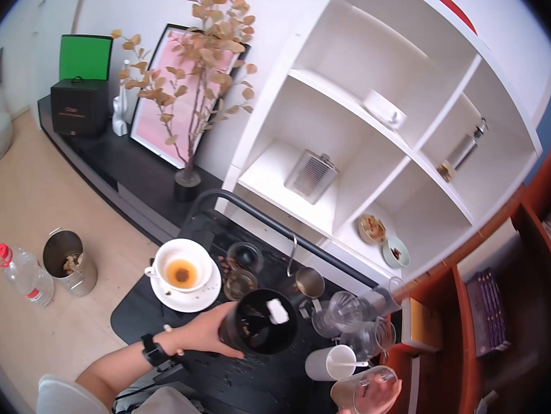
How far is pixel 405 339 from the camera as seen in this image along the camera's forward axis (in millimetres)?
521

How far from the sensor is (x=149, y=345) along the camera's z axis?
0.237 metres

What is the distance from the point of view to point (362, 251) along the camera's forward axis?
689 mm

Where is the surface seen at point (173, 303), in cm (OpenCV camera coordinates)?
(-19.3, 18.5, 34.2)

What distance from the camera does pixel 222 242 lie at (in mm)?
503

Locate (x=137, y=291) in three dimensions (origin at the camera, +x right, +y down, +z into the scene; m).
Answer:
(-0.272, 0.167, 0.331)

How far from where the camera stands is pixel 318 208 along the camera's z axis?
29.30 inches

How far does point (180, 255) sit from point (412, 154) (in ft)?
1.853

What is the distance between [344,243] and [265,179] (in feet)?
1.200

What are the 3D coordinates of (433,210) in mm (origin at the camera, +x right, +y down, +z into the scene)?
(871, 19, 933)

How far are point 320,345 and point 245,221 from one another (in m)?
0.633

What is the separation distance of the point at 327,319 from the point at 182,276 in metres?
0.349

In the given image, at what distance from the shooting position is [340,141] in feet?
3.240

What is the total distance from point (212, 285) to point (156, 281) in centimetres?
11.9

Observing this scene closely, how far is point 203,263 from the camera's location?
38.1cm

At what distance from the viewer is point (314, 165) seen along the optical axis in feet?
2.057

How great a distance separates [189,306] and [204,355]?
4.12 inches

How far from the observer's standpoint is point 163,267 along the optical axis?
13.57 inches
